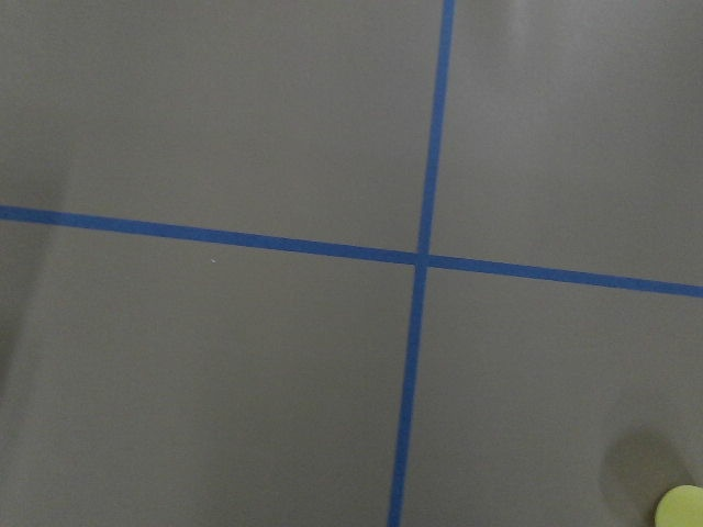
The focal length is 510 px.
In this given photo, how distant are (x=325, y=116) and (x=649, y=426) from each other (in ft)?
1.22

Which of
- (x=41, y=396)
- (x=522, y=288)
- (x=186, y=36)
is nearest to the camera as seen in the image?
(x=41, y=396)

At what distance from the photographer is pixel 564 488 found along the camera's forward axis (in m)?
0.41

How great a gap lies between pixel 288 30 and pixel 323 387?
27.5cm

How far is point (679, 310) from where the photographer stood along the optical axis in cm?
44.1

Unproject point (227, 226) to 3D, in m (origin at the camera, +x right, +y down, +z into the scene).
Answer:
(-0.092, -0.030, 0.378)

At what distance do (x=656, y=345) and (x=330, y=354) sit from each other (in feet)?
0.92

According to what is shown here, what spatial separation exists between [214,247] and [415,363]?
176mm

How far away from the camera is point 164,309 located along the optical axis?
1.203ft

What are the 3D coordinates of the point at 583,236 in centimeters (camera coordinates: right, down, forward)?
(19.5, -2.5, 42.9)

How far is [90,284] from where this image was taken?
35.9 centimetres

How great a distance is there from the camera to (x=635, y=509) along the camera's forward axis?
1.388 feet

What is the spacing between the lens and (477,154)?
0.42 metres

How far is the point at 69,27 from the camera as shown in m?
0.37

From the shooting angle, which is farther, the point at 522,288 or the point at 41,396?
the point at 522,288

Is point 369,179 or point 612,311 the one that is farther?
point 612,311

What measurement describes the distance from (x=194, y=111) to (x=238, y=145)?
40 mm

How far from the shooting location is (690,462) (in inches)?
17.12

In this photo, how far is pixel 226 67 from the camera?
38.6 centimetres

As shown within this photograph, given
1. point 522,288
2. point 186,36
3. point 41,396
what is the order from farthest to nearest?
point 522,288
point 186,36
point 41,396

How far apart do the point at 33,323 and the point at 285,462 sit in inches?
7.92

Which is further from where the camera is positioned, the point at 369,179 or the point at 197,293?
the point at 369,179

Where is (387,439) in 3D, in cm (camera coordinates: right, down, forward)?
(2.7, 13.2, 38.9)
